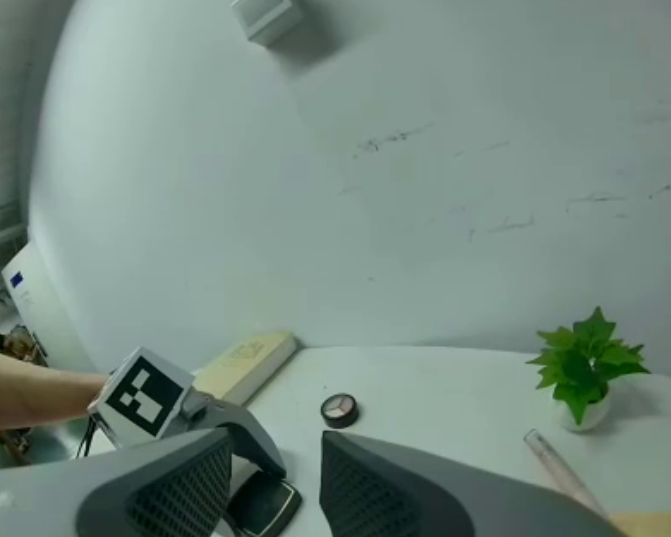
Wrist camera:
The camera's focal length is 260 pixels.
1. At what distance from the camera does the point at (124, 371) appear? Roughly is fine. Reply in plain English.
Roughly 153 mm from the viewpoint.
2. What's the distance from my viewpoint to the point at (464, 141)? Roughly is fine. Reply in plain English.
It's about 322 mm away.
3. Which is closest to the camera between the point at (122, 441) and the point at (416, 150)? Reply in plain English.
Closer: the point at (122, 441)
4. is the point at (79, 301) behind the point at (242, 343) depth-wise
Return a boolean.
true
